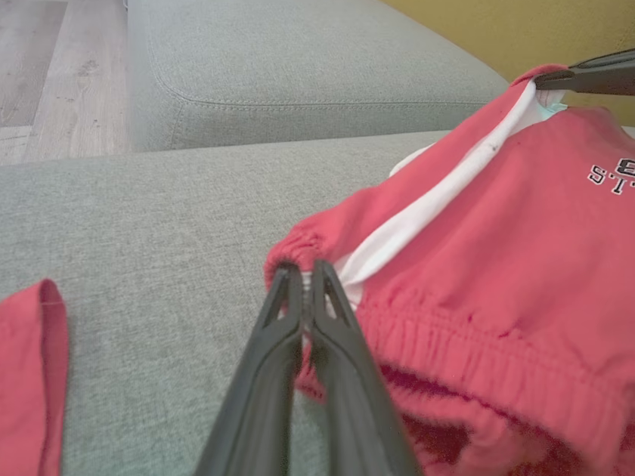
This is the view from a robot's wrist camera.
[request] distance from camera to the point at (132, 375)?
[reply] 119 millimetres
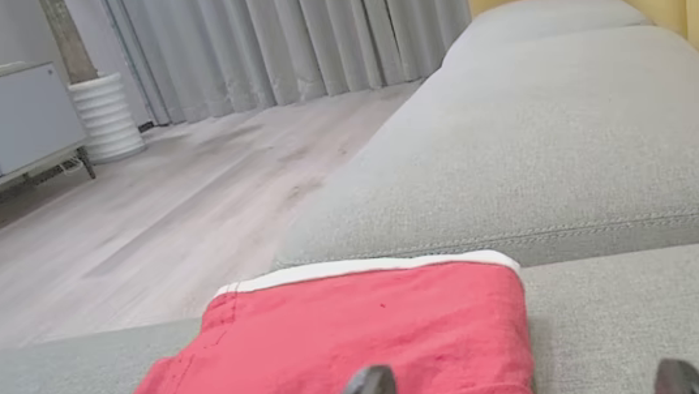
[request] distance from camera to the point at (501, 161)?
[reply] 651 millimetres
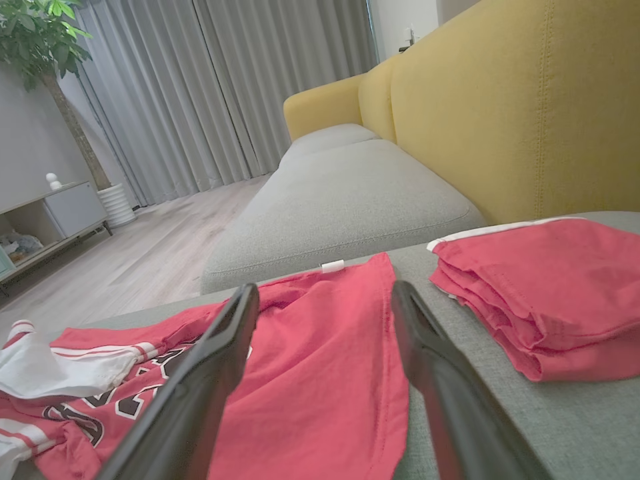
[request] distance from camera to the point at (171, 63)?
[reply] 3308 millimetres
